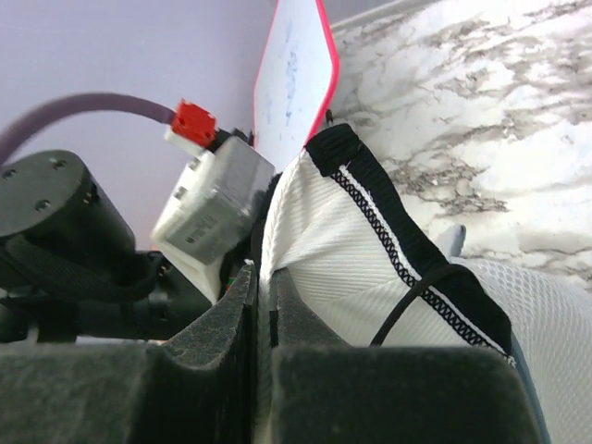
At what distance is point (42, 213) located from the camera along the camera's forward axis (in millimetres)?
170

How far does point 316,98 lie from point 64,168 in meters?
0.27

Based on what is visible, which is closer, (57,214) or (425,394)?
(425,394)

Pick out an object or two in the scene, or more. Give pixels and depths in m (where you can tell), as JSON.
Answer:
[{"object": "bra", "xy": [351, 268], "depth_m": 0.149}, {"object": "mesh bag", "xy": [573, 324]}]

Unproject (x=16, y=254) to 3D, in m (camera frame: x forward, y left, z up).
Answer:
(0.171, 0.123, -0.014)

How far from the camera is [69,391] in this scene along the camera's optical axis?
31mm

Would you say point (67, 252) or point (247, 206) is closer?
point (247, 206)

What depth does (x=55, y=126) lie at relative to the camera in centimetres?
64.5

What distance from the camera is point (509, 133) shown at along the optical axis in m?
0.42

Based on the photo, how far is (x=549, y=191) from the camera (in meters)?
0.36

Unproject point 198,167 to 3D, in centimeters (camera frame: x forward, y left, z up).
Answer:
(16.7, 4.1, 2.3)

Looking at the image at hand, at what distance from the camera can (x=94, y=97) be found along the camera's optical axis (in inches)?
5.71

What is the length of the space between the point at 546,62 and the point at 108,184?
2.200ft

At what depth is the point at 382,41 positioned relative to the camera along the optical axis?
0.66 meters

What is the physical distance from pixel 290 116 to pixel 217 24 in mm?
419

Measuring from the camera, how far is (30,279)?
0.20 metres

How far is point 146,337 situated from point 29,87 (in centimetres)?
57.8

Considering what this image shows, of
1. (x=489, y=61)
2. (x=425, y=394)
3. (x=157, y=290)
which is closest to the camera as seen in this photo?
(x=425, y=394)
